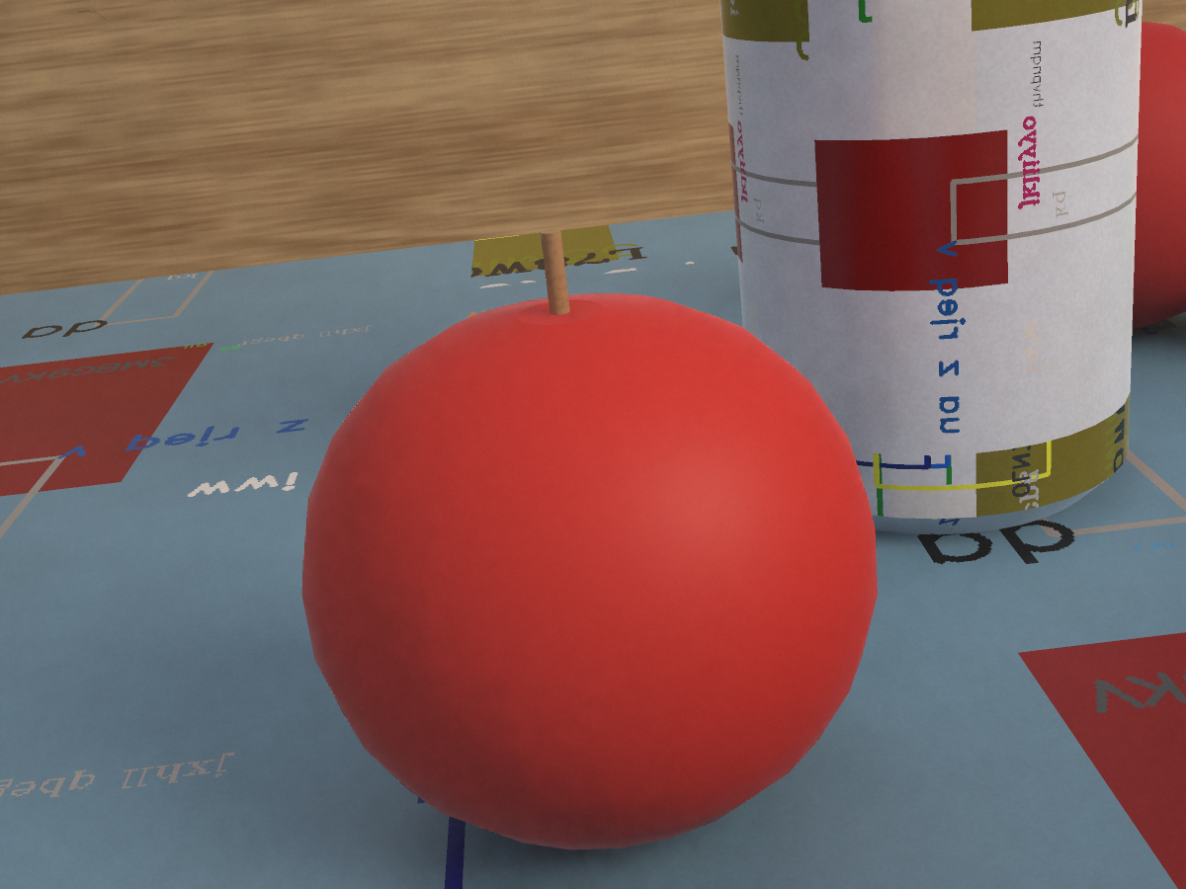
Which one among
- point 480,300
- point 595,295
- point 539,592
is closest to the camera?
point 539,592

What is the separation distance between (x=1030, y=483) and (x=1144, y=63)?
12.3cm

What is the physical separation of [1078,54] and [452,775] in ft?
0.50

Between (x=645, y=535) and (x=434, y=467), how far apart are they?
2.5 centimetres

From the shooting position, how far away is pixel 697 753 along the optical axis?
0.16 m

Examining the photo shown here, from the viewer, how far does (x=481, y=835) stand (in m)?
0.19

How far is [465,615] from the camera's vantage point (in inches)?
6.10

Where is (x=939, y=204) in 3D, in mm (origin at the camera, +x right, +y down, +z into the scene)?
(57, -39, 236)

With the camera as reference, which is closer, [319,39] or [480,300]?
[480,300]

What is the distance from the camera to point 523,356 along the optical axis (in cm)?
16.7

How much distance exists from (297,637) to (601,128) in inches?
16.78

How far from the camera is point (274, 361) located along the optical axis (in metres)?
0.42

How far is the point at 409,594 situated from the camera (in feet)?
0.52

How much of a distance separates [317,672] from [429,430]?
92 millimetres

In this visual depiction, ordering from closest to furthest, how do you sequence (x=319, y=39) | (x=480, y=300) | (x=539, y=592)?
(x=539, y=592)
(x=480, y=300)
(x=319, y=39)

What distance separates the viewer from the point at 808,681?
165mm

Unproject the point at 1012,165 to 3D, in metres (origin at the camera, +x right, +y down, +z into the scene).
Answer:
(0.068, -0.046, 0.233)

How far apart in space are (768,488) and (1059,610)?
0.311 ft

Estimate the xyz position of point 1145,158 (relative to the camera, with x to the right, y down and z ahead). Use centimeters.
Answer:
(12.2, -6.3, 31.6)

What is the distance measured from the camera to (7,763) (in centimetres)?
22.3

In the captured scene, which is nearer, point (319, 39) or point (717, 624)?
point (717, 624)

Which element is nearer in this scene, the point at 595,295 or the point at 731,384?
the point at 731,384

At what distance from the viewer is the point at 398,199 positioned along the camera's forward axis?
0.64 meters
